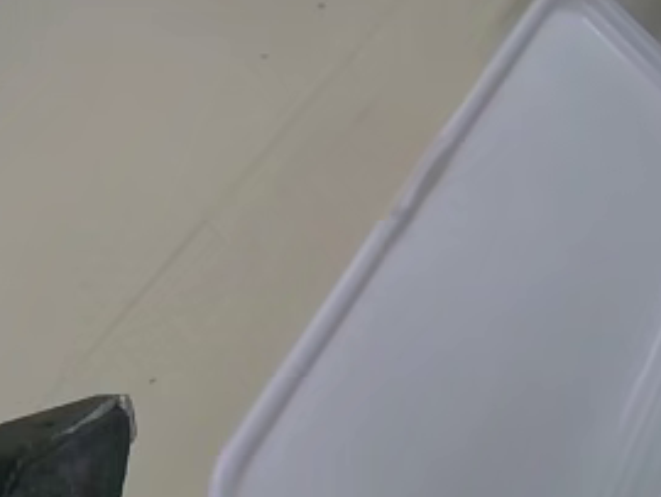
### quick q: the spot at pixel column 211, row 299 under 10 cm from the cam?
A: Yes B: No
B

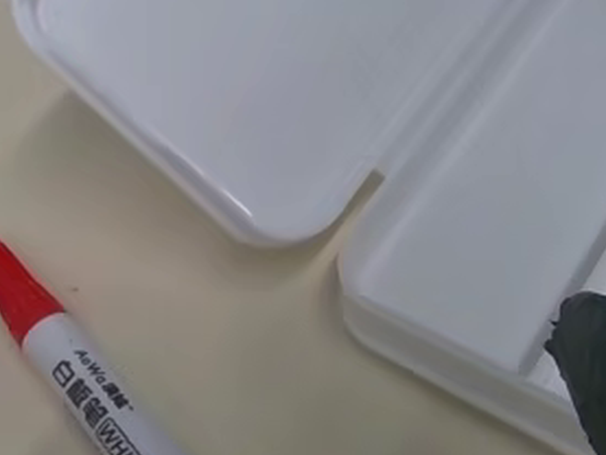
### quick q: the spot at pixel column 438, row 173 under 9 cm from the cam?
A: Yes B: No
B

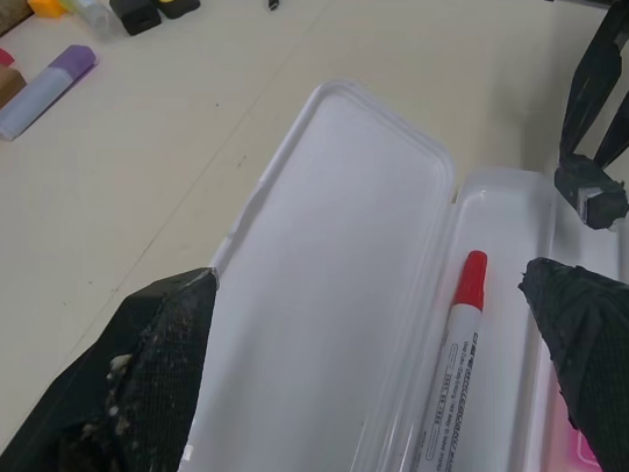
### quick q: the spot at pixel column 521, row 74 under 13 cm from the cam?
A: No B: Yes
A

